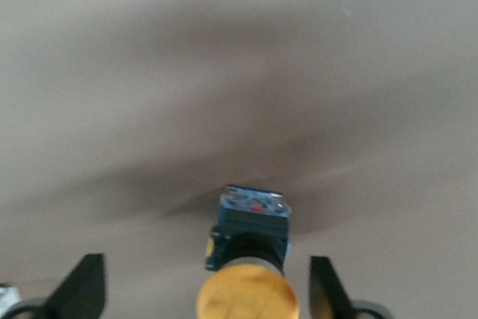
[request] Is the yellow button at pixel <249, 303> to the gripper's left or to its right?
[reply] right
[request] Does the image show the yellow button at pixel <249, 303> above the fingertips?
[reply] no
